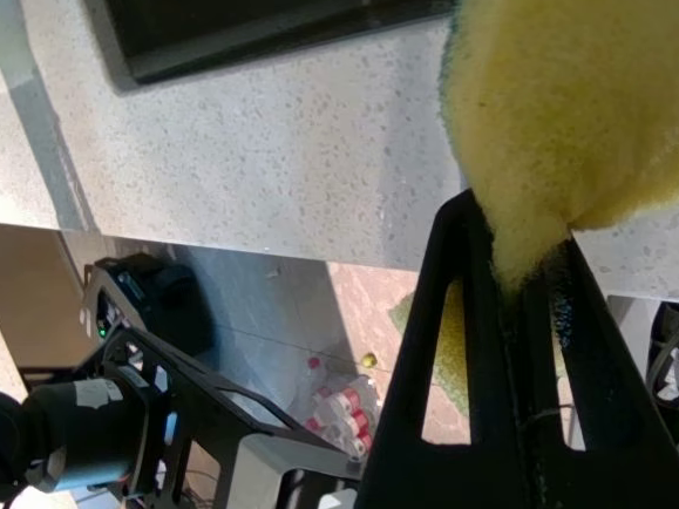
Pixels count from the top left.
nearer the camera, pixel [87, 287] or pixel [54, 47] ... Pixel [54, 47].
pixel [129, 221] depth from viewpoint ... 0.56 m.
proximity winner pixel [238, 303] vs pixel [153, 153] ... Pixel [153, 153].
pixel [96, 252] z distance from camera ... 3.27 m.
depth to pixel [320, 194] ... 0.36 m.
Euclidean pixel [129, 221]–pixel [96, 252] ... 2.84 m.
estimated 3D distance, pixel [320, 194] to pixel [54, 47] ... 0.28 m.
